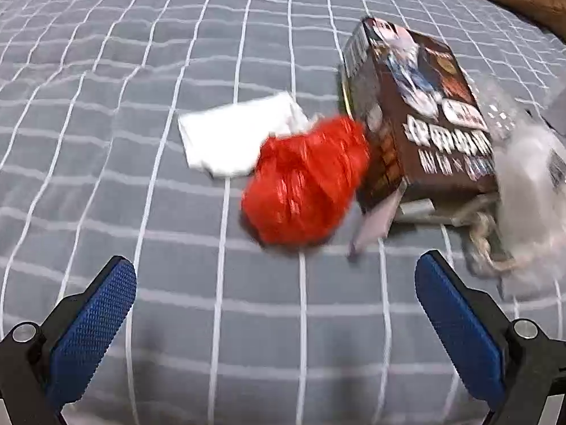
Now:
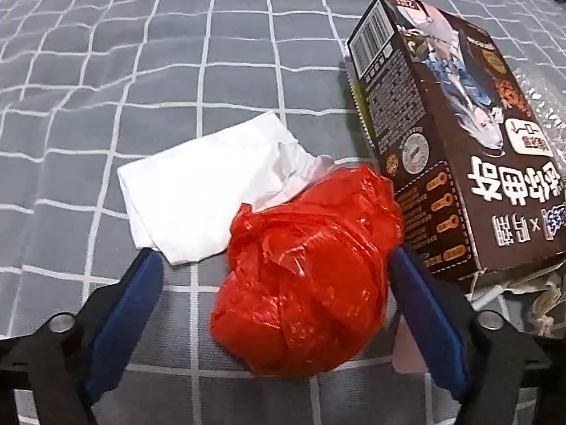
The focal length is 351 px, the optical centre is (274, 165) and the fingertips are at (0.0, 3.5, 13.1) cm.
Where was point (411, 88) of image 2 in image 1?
[375, 78]
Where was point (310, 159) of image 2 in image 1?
[310, 119]
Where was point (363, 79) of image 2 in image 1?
[350, 76]
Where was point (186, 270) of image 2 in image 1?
[222, 181]
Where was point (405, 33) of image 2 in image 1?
[375, 44]
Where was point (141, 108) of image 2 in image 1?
[194, 83]
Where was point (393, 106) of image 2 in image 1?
[365, 91]
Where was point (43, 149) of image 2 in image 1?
[116, 103]
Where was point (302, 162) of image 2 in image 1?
[304, 122]
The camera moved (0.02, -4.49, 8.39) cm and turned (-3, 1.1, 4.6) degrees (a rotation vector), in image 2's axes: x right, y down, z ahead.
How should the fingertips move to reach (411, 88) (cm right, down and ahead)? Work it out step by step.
Match in image 1: (375, 78)
Lens distortion: significant, but it mostly cancels in the depth
With the camera's turn undone = (375, 78) rotated by (3, -1.1, -4.6) degrees = (361, 51)
Shift in x = 361 - 411 = -50 px
Pixels from centre = 361 - 274 = 87 px
Depth = (focal length * move right - pixels from centre * move ahead) / shift = (351 * 0.02 - 87 * 8.39) / (-50) = (7.02 - 729.93) / (-50) = -722.91 / (-50) = 14.5 cm
Right of the camera ~ 6.1 cm
Down from the camera ~ -3.4 cm
From the fingertips = (right, down, depth) - fingertips = (6.1, -3.4, 14.5) - (0.0, 3.5, 13.1) = (6.1, -6.9, 1.4) cm
If I closed now, would that point be between the fingertips? no
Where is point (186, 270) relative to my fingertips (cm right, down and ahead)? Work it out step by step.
Match in image 1: (222, 181)
Lens distortion: small
With the camera's turn undone = (222, 181) rotated by (3, -1.1, -4.6) degrees = (216, 167)
Shift in y = 167 - 270 = -103 px
Pixels from centre = 167 - 165 = 2 px
Depth = (focal length * move down - pixels from centre * move ahead) / shift = (351 * (-4.49) - 2 * 8.39) / (-103) = (-1575.99 - 16.78) / (-103) = -1592.77 / (-103) = 15.5 cm
Right of the camera ~ -4.1 cm
Down from the camera ~ 4.9 cm
From the fingertips = (right, down, depth) - fingertips = (-4.1, 4.9, 15.5) - (0.0, 3.5, 13.1) = (-4.1, 1.4, 2.4) cm
If I closed now, would that point be between the fingertips? no
